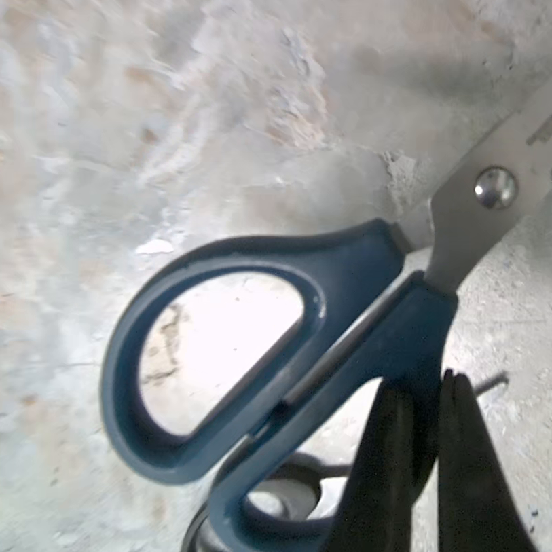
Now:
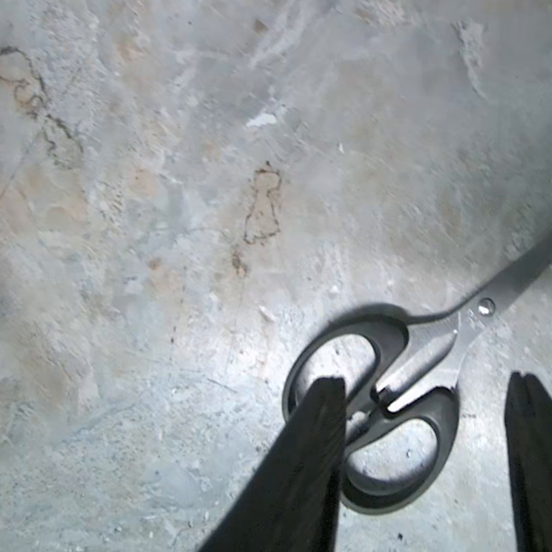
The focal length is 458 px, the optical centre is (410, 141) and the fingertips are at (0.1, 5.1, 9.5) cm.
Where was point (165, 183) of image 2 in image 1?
[37, 311]
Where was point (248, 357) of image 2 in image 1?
[143, 502]
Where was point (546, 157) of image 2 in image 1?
[478, 308]
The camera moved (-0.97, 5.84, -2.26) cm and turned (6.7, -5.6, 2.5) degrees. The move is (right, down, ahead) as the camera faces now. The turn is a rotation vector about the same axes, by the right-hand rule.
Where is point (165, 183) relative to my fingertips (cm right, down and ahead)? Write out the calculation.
In image 1: (37, 311)
Lens distortion: small
Without the rotation = (37, 311) rotated by (-6.7, 5.6, -2.5) degrees = (98, 375)
Disparity in y = 375 - 183 = 192 px
Pixels from centre = 375 - 141 = 234 px
Depth = (focal length · move down - pixels from centre · move ahead) / disparity = (458 · 5.84 - 234 · (-2.26)) / 192 = (2674.72 - (-528.84)) / 192 = 3203.56 / 192 = 16.7 cm
Right of the camera = (x - centre x) · depth / focal length = (165 - 410) · 16.7 / 458 = -8.9 cm
Down from the camera = (y - centre y) · depth / focal length = (183 - 141) · 16.7 / 458 = 1.5 cm
Offset = (right, down, depth) - fingertips = (-8.9, 1.5, 16.7) - (0.1, 5.1, 9.5) = (-9.0, -3.6, 7.2) cm
Between the fingers? no
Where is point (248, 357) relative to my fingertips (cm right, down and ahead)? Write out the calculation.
In image 1: (143, 502)
Lens distortion: small
Without the rotation = (143, 502) rotated by (-6.7, 5.6, -2.5) degrees = (193, 587)
Disparity in y = 587 - 357 = 230 px
Pixels from centre = 587 - 141 = 446 px
Depth = (focal length · move down - pixels from centre · move ahead) / disparity = (458 · 5.84 - 446 · (-2.26)) / 230 = (2674.72 - (-1007.96)) / 230 = 3682.68 / 230 = 16.0 cm
Right of the camera ≈ -5.7 cm
Down from the camera ≈ 7.1 cm
Offset = (right, down, depth) - fingertips = (-5.7, 7.1, 16.0) - (0.1, 5.1, 9.5) = (-5.8, 2.0, 6.5) cm
Between the fingers? no
